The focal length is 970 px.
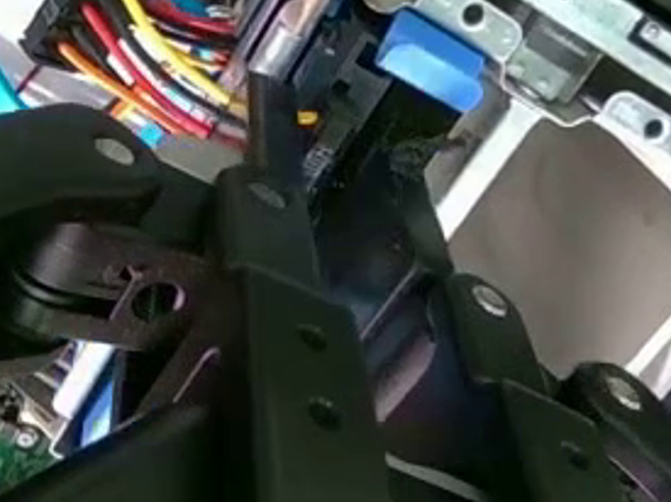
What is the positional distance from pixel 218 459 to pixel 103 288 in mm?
33

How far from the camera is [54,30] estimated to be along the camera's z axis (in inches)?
5.96

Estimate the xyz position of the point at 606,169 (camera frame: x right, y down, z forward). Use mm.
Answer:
(66, -20, 243)

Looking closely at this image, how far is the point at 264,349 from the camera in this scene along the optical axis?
0.088m

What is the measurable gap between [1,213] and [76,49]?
7.3cm

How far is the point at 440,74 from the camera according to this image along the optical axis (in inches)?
5.88

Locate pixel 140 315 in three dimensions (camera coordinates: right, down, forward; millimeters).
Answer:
(-23, 8, 112)

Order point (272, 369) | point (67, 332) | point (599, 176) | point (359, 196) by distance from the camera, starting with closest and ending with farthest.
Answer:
1. point (272, 369)
2. point (67, 332)
3. point (359, 196)
4. point (599, 176)

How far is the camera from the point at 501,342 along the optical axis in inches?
4.71

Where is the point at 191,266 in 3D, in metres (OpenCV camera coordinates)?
(-0.017, 0.002, 0.111)

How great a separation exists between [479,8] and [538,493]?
0.083 metres

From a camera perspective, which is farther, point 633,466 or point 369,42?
point 369,42

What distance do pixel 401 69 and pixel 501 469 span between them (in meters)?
0.071

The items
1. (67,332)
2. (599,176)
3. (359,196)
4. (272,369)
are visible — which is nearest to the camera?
(272,369)

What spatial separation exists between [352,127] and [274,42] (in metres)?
0.020

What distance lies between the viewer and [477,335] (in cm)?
11.9

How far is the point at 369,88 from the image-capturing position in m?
0.159

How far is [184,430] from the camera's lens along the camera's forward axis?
84 millimetres

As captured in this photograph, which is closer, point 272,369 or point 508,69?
point 272,369

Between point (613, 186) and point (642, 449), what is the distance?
5.08 inches

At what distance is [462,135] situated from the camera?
0.538ft

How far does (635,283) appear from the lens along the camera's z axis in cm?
19.2
